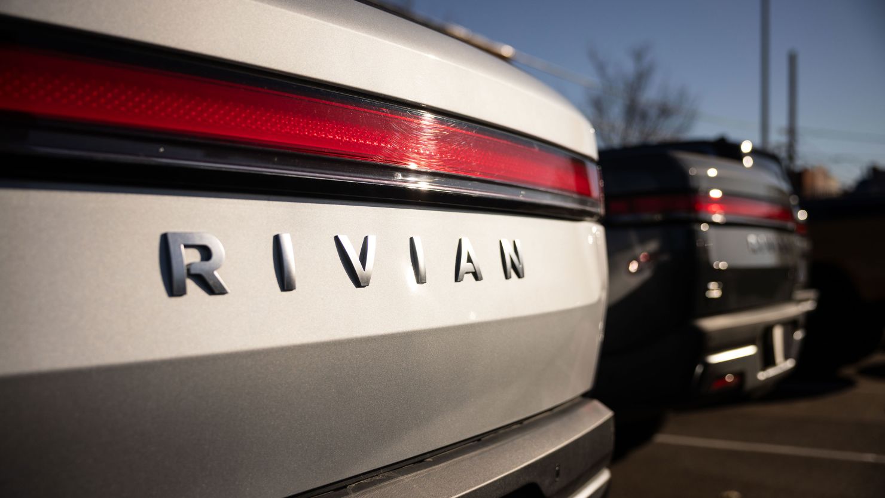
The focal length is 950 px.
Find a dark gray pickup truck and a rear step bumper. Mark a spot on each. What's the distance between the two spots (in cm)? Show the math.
Dark gray pickup truck: pixel (701, 273), depth: about 314.9 cm
Rear step bumper: pixel (752, 345), depth: about 326.8 cm
Offset in the image plane: about 32.4 cm
Depth offset = 326.8 - 314.9 = 11.9 cm
Straight-line distance = sqrt(offset in the image plane^2 + depth offset^2) = sqrt(32.4^2 + 11.9^2) = 34.5 cm
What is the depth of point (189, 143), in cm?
162.5
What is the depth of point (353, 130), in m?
1.764
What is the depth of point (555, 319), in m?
2.096
